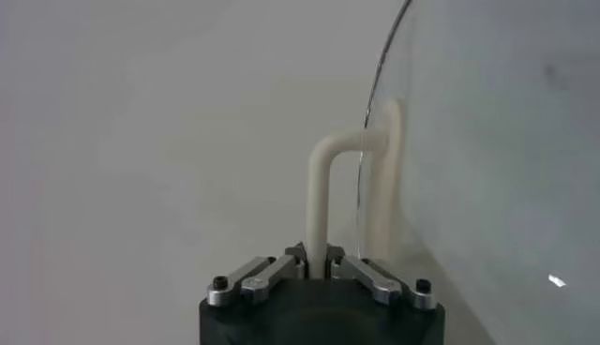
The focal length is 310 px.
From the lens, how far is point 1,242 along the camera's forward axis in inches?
16.54

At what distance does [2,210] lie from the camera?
42.2 centimetres
